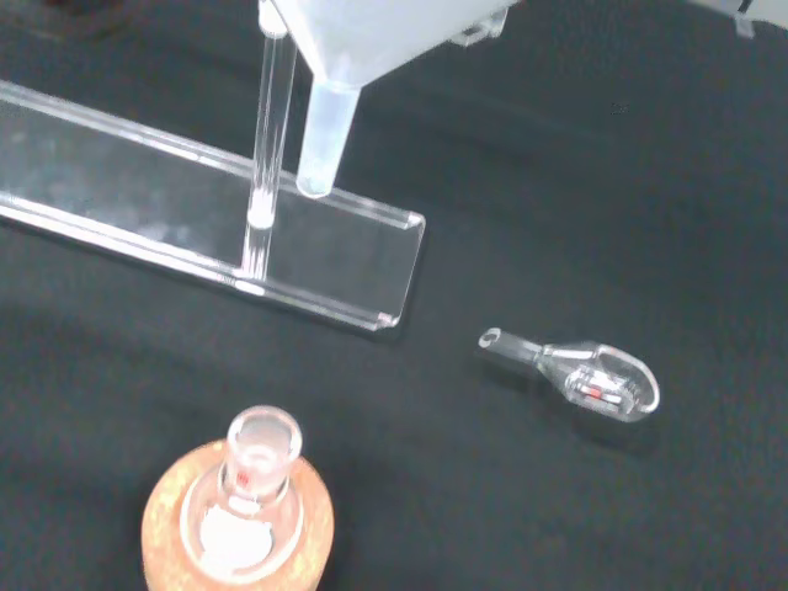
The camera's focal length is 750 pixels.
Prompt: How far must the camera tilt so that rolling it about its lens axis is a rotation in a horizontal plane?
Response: 42 deg

